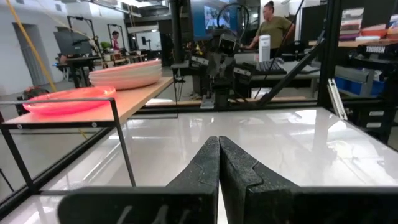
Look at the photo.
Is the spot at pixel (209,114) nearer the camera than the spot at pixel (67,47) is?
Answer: yes
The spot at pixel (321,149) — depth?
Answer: 17.6 inches
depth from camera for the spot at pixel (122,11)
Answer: 157.2 inches
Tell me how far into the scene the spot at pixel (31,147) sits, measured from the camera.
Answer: 97.1 inches
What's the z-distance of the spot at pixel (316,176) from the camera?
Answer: 14.3 inches
